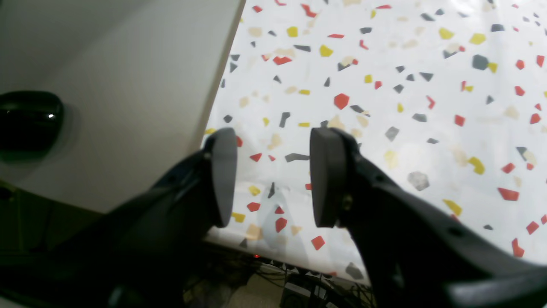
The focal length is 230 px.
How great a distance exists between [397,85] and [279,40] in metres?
0.114

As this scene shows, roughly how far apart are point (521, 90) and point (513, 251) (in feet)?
0.400

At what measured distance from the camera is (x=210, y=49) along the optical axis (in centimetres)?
23.3

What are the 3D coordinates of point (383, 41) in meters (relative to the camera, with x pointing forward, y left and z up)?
(0.207, -0.095, 0.103)

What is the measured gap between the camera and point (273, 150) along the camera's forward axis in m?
0.194

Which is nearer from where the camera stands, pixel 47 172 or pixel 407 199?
pixel 407 199

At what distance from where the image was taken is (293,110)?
7.94 inches

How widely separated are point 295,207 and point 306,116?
7.7 cm

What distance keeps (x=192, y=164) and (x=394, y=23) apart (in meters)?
0.222

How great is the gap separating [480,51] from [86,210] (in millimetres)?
367

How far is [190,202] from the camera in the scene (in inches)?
3.23

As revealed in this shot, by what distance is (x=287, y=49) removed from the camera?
21.7 cm

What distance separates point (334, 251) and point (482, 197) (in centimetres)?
11.3

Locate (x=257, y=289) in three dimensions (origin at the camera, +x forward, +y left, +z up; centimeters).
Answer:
(89.7, 7.8, -51.5)

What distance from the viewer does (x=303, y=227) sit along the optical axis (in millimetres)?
164

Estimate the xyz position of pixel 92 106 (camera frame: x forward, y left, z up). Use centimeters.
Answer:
(23.5, 18.9, 5.1)

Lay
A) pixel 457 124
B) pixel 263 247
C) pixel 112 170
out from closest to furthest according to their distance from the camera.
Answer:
pixel 263 247
pixel 457 124
pixel 112 170

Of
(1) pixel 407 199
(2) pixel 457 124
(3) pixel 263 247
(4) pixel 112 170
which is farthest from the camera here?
(4) pixel 112 170

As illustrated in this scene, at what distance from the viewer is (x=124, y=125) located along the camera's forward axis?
224 millimetres

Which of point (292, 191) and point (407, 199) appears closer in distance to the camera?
point (407, 199)

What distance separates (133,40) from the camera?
0.819 ft

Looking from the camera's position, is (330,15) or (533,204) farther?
(330,15)

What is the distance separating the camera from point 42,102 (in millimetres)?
224
